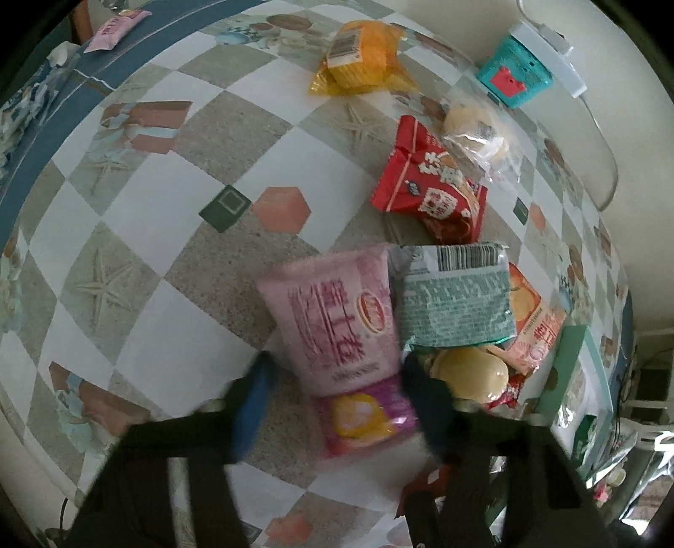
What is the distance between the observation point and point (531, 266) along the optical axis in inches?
7.37

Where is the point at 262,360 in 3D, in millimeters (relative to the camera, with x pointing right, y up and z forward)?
(-34, -32, 113)

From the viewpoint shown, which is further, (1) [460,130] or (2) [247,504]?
(1) [460,130]

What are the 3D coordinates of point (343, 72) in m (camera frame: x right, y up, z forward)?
(0.006, 0.150, 0.132)

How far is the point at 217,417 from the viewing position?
6.9cm

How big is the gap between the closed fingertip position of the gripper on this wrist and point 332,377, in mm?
28

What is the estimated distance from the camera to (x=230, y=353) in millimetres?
123

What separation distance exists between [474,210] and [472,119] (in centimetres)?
7.8

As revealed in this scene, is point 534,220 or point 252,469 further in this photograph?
point 534,220

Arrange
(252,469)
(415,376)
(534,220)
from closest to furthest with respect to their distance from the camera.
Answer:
(415,376)
(252,469)
(534,220)

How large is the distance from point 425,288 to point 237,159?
12.9cm

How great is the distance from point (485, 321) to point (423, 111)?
0.595 feet

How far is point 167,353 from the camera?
0.373ft

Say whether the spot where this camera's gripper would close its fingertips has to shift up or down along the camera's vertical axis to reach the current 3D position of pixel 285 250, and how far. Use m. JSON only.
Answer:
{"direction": "up", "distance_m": 0.056}

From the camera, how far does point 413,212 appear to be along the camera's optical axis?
0.428ft

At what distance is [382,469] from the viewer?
0.135 meters

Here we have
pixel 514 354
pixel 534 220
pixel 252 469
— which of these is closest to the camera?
pixel 252 469

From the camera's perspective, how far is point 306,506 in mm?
120

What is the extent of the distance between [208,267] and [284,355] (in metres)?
0.062

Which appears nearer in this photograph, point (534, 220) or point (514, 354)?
point (514, 354)

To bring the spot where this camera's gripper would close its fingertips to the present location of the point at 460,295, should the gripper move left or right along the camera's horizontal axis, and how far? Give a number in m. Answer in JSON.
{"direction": "right", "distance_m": 0.061}

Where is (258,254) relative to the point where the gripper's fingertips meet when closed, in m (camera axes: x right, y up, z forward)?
(-0.041, 0.053, 0.001)

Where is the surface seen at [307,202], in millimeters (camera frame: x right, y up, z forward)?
(-16, 49, 142)

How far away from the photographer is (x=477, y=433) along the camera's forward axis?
6.2 cm

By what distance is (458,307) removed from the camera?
0.117 m

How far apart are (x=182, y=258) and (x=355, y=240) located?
0.098 metres
